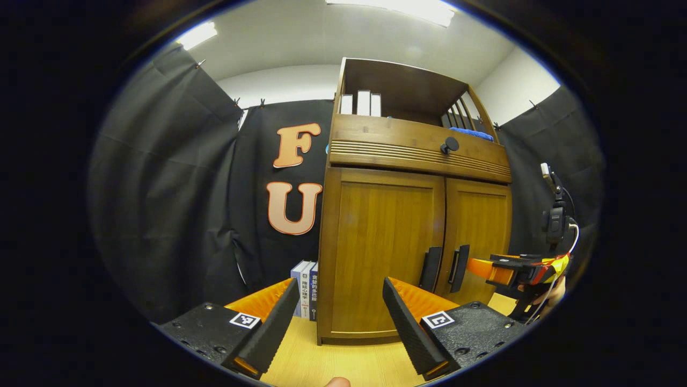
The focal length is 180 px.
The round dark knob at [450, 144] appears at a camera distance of 11.4 inches.
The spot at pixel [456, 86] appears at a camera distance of 17.0 inches.
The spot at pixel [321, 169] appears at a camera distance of 31.2 inches.
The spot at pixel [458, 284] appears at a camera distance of 10.6 inches.
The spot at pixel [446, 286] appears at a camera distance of 11.6 inches.
